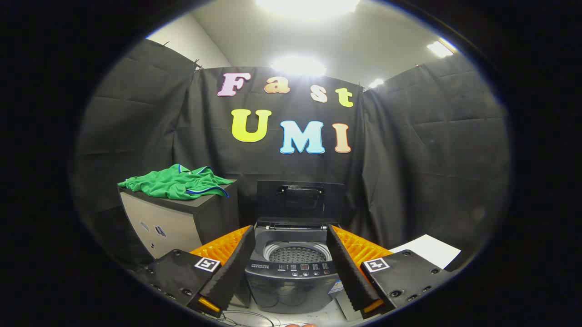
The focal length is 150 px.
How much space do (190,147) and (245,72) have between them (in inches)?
35.60

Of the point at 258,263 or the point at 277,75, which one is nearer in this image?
the point at 258,263

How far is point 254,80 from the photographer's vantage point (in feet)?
3.497

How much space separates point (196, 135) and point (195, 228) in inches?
38.86

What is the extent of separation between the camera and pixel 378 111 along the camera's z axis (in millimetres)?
1066

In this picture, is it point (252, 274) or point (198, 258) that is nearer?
point (198, 258)

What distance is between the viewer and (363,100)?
1.241 meters

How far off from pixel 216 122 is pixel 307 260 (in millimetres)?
1192

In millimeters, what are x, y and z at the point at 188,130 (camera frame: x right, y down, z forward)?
(-837, -357, 907)

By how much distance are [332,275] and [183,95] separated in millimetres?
1610

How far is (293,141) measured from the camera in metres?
1.130

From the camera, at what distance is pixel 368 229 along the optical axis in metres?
0.983

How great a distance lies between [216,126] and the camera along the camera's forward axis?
39.36 inches

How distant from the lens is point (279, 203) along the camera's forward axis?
59.1 cm

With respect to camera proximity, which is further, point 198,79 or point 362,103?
point 362,103

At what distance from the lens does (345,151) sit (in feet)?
3.985

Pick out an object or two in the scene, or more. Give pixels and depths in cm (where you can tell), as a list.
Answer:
- dark cabinet (182,218): 25.0 cm
- white sheet (428,250)
- washing machine (293,272): 35.6 cm
- perforated drum (296,254): 54.8 cm
- green garment (177,182): 30.9 cm

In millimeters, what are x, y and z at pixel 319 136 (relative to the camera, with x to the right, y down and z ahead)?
(199, -310, 1168)
